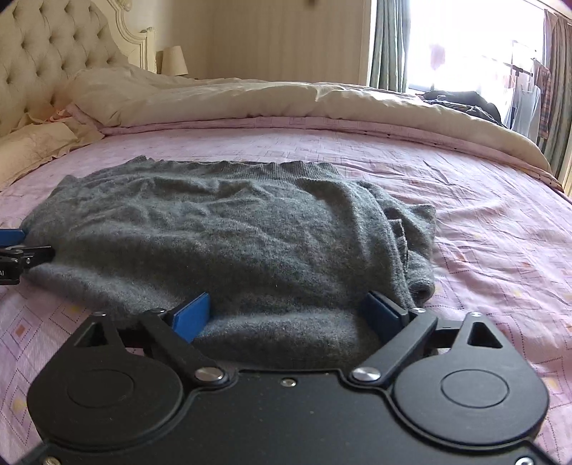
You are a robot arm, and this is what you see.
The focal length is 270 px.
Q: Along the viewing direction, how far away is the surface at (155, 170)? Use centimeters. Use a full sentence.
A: Along the camera's viewing axis, the surface at (155, 170) is 30.6 centimeters out.
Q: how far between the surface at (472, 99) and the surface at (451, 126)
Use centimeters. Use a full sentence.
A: Measured point to point, the surface at (472, 99) and the surface at (451, 126) are 46.2 centimeters apart.
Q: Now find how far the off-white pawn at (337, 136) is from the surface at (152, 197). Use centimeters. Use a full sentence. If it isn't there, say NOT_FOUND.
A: NOT_FOUND
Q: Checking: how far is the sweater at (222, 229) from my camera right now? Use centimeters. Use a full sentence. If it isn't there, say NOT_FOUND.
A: By my estimate, the sweater at (222, 229) is 17.3 centimeters from the camera.
